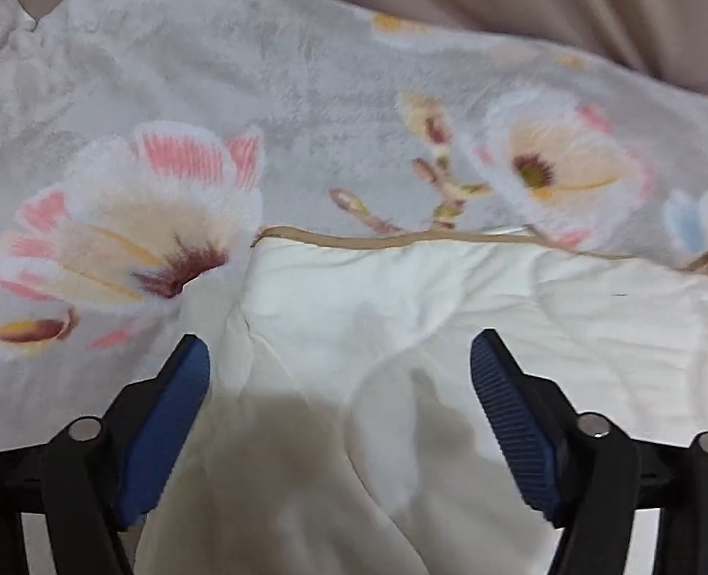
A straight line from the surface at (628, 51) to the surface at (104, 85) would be 59.6 centimeters long.
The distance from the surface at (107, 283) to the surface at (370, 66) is 29.8 centimeters.
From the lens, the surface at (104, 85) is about 31.0 centimeters away.
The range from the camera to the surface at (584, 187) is 32.8 centimeters.
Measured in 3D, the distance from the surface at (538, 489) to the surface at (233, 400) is 10.5 centimeters.
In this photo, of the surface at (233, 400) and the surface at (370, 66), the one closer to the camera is the surface at (233, 400).
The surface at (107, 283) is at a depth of 23.1 centimeters.
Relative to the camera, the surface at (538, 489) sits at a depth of 7.4 centimeters.
